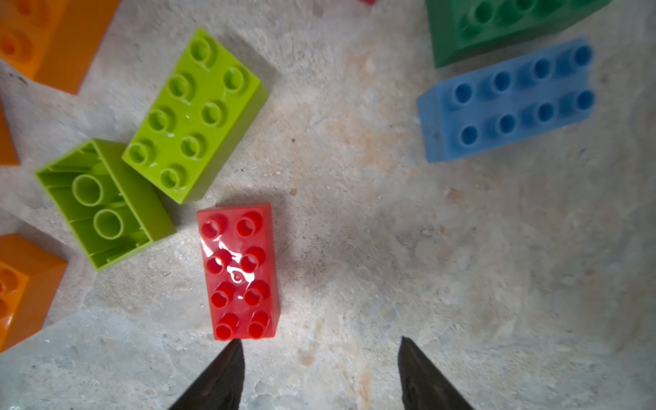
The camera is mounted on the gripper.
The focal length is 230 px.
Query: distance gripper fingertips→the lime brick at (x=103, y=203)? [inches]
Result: 4.6 in.
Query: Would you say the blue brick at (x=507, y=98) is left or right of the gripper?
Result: From what I can see, right.
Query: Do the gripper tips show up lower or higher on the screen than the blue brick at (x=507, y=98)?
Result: In the picture, the gripper tips appear lower than the blue brick at (x=507, y=98).
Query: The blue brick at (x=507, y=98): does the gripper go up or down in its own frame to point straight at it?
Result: It's up.
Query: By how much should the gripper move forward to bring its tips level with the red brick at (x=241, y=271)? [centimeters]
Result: The red brick at (x=241, y=271): 2.5 cm.
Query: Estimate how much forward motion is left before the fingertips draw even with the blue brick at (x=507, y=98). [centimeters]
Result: The blue brick at (x=507, y=98): 5.0 cm.
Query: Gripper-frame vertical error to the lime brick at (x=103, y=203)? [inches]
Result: The gripper should go 1.8 in up.
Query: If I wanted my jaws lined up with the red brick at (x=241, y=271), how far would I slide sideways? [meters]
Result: Should be 0.038 m left.
